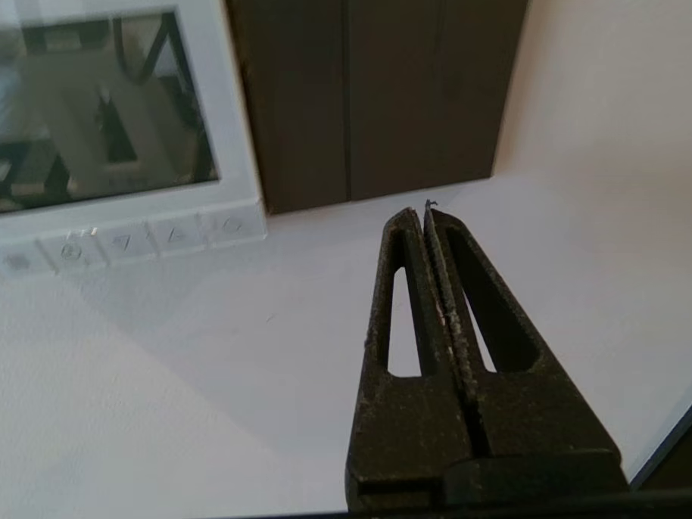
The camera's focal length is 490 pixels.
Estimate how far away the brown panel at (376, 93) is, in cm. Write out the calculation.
Actual span ≈ 8.7 cm
Endpoints: (245, 93), (506, 93)
Span in the image = 506 - 245 = 261 px
Distance = focal length · actual span / span in the image = 490 · 8.7 / 261 = 16.3 cm
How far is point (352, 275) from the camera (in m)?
0.222
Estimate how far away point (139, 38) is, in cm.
12.3
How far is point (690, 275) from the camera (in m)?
0.276
